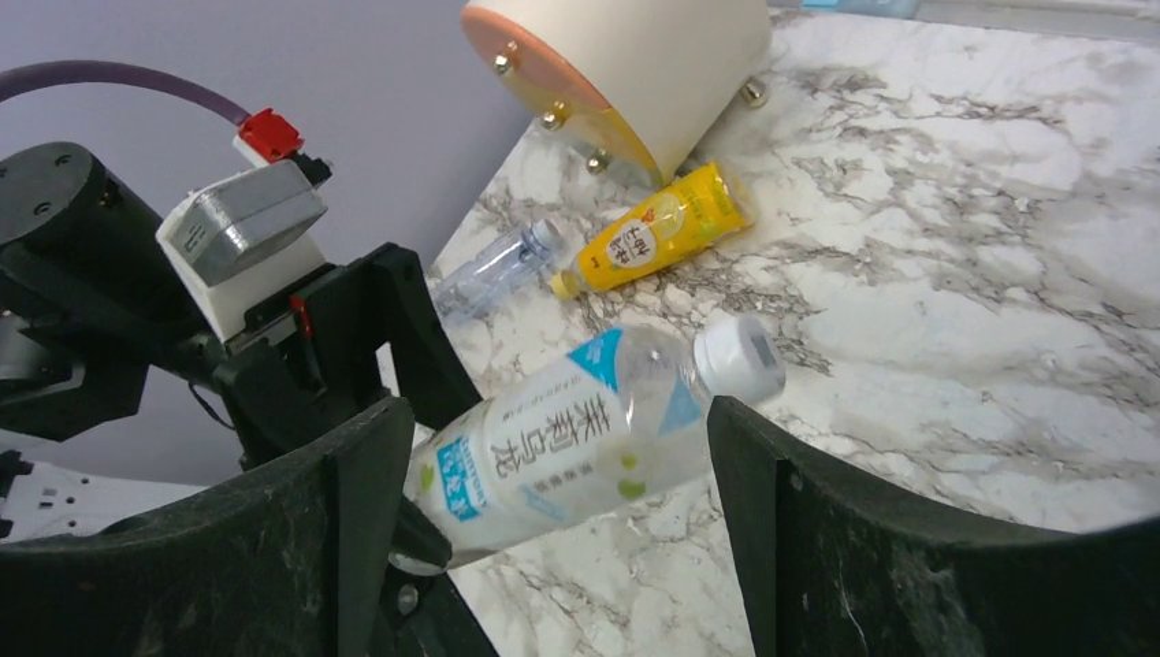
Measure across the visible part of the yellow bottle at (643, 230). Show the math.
True size ~ 6.1 cm
Endpoints: (633, 210), (663, 267)
Size in the image = sqrt((663 - 633)**2 + (267 - 210)**2) = 64 px
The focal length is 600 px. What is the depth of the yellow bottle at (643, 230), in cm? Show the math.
Depth = focal length * true size / size in the image = 600 * 6.1 / 64 = 57.2 cm
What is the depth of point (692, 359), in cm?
20.1
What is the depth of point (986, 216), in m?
0.447
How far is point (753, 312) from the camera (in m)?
0.529
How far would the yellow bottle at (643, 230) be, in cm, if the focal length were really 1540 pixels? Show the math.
Depth = focal length * true size / size in the image = 1540 * 6.1 / 64 = 146.8 cm
